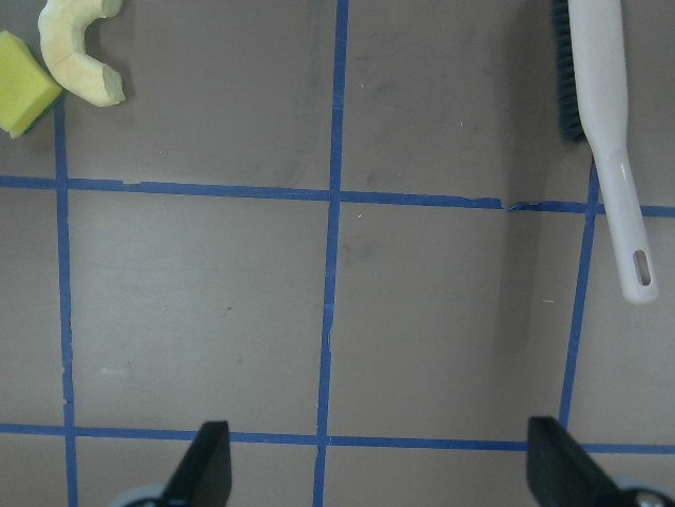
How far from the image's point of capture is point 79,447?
0.48 meters

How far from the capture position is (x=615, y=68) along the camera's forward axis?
388 mm

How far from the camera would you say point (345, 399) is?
0.48 metres

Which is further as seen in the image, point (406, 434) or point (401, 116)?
point (406, 434)

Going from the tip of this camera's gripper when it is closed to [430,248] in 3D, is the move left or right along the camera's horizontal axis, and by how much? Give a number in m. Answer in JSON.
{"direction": "right", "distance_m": 0.071}

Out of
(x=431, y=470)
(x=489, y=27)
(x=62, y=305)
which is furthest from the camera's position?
(x=431, y=470)

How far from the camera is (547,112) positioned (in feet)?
1.44

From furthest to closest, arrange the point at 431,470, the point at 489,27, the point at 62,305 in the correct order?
the point at 431,470
the point at 62,305
the point at 489,27

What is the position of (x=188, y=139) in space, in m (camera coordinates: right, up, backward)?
(-0.139, 0.098, -0.436)

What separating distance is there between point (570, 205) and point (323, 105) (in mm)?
246

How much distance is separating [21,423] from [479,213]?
0.48 m

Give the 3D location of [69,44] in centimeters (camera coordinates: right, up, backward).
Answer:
(-22.6, 16.9, -39.9)

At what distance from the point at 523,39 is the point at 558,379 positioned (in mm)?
321

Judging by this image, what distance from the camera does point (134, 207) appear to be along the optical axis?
444 millimetres

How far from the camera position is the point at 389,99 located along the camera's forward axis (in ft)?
1.42

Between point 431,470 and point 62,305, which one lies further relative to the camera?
point 431,470

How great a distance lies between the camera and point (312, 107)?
433 millimetres

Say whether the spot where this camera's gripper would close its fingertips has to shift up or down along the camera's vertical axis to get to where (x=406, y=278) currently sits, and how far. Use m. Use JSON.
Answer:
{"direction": "up", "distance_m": 0.034}

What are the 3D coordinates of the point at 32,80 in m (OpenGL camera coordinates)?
(-0.261, 0.142, -0.406)

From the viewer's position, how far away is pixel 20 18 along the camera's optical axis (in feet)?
1.39

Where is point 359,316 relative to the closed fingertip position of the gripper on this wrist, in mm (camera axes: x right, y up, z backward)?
(4, -3, -305)

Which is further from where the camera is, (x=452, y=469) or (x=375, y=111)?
(x=452, y=469)

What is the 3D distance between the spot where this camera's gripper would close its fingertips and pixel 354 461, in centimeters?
36.1

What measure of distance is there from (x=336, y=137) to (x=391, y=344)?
0.661ft

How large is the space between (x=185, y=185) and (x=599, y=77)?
362 millimetres

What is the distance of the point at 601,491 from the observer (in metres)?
0.11
